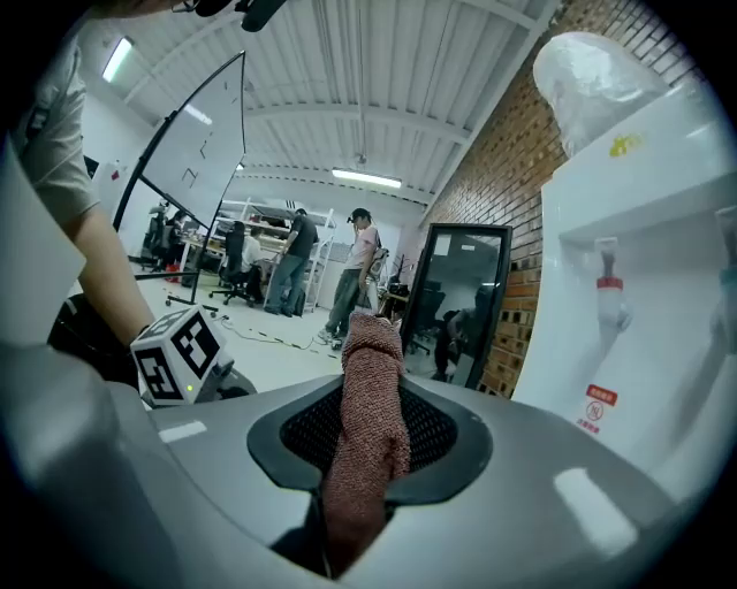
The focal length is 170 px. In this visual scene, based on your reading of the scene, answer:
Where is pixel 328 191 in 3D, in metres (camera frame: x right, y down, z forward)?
(-0.990, -2.334, 3.716)

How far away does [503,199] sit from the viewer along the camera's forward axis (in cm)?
82.3

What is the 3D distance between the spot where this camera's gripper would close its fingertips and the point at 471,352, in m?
0.680

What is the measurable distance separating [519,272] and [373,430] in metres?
0.891

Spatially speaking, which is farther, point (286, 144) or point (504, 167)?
point (286, 144)

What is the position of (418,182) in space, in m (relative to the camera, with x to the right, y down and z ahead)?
(0.947, -2.127, 3.029)

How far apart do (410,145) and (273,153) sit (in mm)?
2930

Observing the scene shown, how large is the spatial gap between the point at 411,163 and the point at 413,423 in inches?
134.57

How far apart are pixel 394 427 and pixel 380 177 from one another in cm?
320.6

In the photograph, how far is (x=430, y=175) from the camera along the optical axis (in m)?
2.713

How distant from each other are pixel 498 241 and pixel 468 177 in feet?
4.324

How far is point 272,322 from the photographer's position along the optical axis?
201.9 cm

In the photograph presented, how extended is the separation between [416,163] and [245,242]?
121.86 inches

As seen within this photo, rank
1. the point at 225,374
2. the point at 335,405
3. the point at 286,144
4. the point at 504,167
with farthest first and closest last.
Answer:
the point at 286,144, the point at 504,167, the point at 225,374, the point at 335,405

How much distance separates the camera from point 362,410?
7.2 cm

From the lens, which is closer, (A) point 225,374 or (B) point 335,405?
(B) point 335,405

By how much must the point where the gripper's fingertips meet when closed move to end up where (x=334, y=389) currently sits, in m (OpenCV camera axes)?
(-0.012, -0.002, -0.026)

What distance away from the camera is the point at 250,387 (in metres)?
0.198

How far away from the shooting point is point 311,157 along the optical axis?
115.65 inches

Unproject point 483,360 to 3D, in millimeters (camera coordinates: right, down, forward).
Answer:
(414, 261, 545)

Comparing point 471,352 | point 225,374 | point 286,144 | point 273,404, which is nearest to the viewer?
point 273,404

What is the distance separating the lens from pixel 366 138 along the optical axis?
2221 mm

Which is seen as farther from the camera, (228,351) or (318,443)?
(228,351)

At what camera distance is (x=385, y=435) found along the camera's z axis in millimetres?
64

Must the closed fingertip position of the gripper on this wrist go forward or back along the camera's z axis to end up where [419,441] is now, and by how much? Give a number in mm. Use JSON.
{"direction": "back", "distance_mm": 42}

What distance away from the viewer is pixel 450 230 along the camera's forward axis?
0.754m

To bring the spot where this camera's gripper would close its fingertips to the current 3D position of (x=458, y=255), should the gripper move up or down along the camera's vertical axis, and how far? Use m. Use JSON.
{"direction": "up", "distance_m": 0.205}
